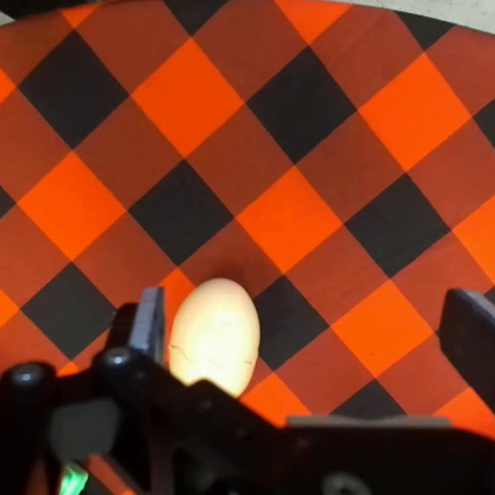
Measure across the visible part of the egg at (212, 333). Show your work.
Physical size ≈ 4.1 cm
Opposite edges: (173, 323), (259, 345)
Size in pixels = √((259 − 173)² + (345 − 323)²) = 89 px
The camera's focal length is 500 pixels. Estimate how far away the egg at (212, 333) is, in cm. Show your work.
Distance from the camera = focal length × physical size ÷ size in pixels = 500 × 4.1 ÷ 89 = 23.0 cm
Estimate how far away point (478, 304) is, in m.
0.143
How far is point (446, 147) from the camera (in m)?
0.249
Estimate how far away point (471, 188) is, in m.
0.254
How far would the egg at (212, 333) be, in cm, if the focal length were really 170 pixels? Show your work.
Distance from the camera = focal length × physical size ÷ size in pixels = 170 × 4.1 ÷ 89 = 7.8 cm
